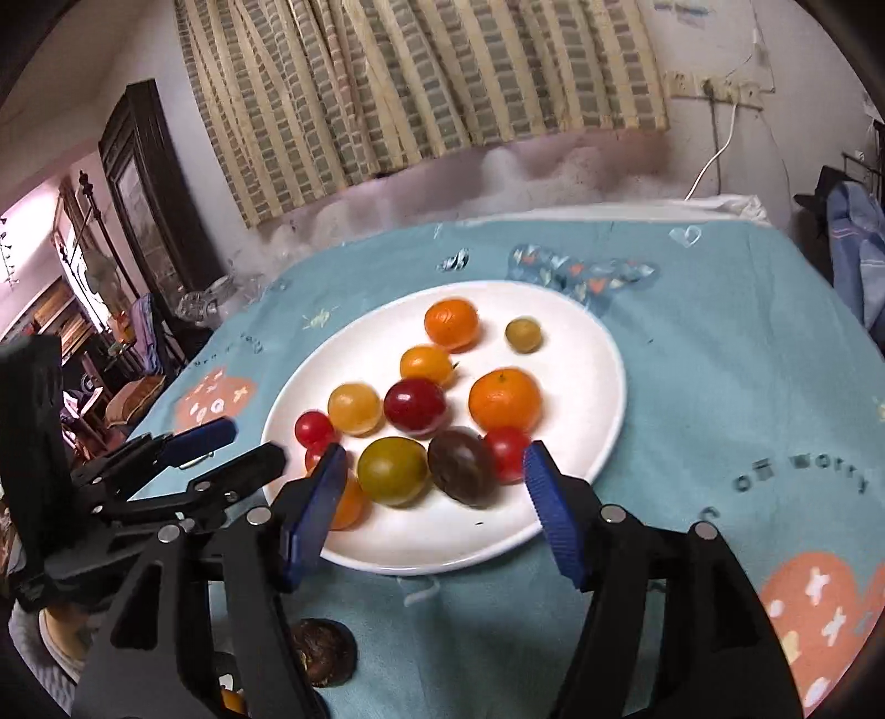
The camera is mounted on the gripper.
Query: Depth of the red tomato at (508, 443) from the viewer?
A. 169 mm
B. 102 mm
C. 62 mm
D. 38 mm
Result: A
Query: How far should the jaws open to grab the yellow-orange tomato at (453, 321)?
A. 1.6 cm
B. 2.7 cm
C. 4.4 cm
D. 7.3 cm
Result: C
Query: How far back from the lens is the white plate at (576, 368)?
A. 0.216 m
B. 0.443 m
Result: A
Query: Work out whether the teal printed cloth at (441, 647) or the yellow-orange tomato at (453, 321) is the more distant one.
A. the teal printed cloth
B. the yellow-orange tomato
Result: B
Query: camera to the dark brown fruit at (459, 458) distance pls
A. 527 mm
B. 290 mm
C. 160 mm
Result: C
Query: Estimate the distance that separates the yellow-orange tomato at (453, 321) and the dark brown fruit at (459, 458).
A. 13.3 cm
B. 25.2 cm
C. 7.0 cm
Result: A
